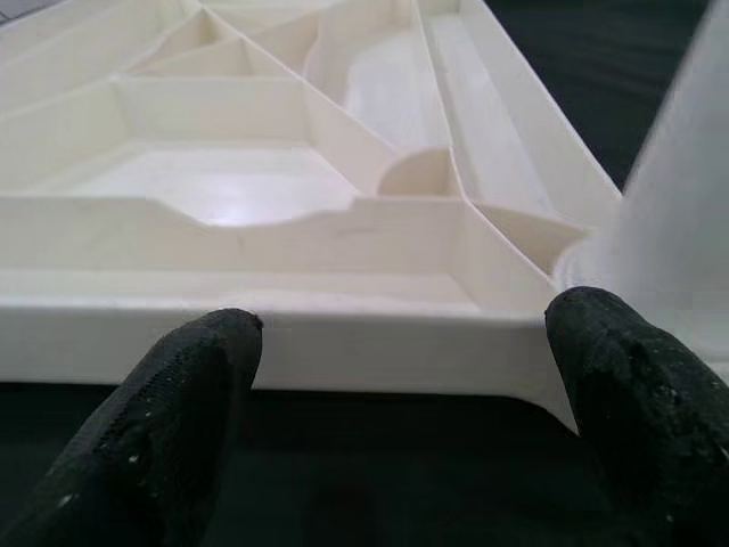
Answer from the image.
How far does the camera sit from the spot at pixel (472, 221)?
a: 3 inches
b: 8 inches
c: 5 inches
c
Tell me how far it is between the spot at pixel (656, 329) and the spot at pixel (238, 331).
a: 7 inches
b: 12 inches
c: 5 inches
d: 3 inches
d
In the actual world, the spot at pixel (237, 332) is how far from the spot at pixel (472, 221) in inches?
3 inches
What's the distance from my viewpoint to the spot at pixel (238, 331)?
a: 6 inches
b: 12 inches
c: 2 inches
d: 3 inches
d
